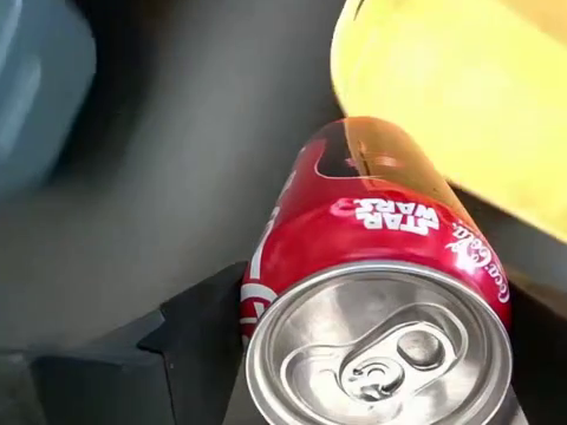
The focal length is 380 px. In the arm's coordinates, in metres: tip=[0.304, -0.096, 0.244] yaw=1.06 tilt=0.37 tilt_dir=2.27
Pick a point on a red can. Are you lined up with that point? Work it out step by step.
Red can: at (371, 308)
Where the gripper would land: (368, 283)
Error right in the picture ≈ -0.006 m
Error up in the picture ≈ 0.001 m
Picture right, in the arm's axes = (cos(yaw), sin(yaw)) = (cos(1.06), sin(1.06)) = (0.489, 0.872)
Picture up, in the arm's axes = (-sin(yaw), cos(yaw)) = (-0.872, 0.489)
Move = error right · picture right + error up · picture up = -0.006 · (0.489, 0.872) + 0.001 · (-0.872, 0.489) = (-0.004, -0.005) m
Target = tip + move = (0.304, -0.096) + (-0.004, -0.005) = (0.300, -0.101) m
Length of the move = √((-0.004)² + (-0.005)²) = 0.006 m
Lined up (within 0.02 m)? 0.006 < 0.02, so yes
